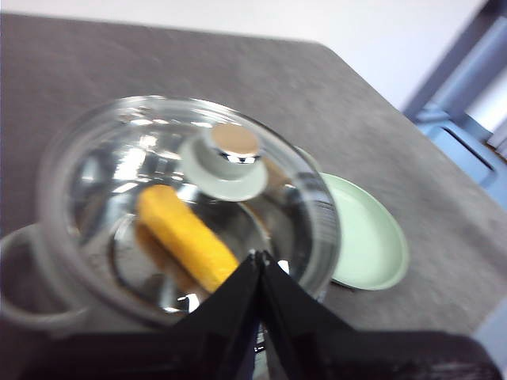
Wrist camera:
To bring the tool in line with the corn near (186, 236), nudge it left.
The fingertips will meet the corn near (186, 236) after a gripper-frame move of 5.9 cm left, 6.6 cm down and 14.6 cm forward.
